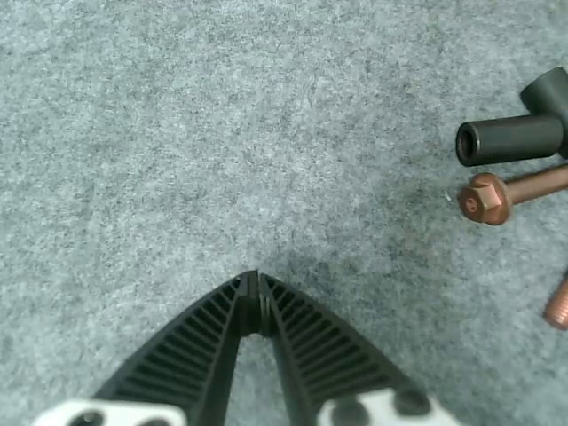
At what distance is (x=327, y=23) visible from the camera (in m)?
0.190

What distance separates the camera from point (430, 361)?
14.8 cm

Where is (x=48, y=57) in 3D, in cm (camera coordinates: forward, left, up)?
(18.6, 10.9, 7.2)

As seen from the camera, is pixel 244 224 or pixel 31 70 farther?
pixel 31 70

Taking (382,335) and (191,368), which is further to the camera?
(382,335)

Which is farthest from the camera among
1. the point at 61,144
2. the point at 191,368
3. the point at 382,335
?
the point at 61,144

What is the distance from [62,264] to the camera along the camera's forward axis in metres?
0.159

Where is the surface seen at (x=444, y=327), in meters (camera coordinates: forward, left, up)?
(0.151, -0.061, -0.043)

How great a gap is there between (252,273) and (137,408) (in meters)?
0.064

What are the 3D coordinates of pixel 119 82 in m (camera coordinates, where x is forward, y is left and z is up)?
(0.182, 0.074, 0.059)

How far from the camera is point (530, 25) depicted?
189mm

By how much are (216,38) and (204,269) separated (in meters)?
0.108

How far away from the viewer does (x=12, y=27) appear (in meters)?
0.192

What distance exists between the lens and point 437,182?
168mm

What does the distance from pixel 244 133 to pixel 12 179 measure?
0.327 ft

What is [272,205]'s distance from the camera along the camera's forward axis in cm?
16.5

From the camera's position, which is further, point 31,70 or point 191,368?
point 31,70

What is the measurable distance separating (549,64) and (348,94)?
0.094m

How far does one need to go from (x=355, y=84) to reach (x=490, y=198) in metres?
0.076

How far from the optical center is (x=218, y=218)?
0.537ft

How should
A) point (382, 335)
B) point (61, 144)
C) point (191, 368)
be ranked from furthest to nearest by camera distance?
1. point (61, 144)
2. point (382, 335)
3. point (191, 368)

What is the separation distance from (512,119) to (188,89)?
136 millimetres

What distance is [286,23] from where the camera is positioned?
19.1cm
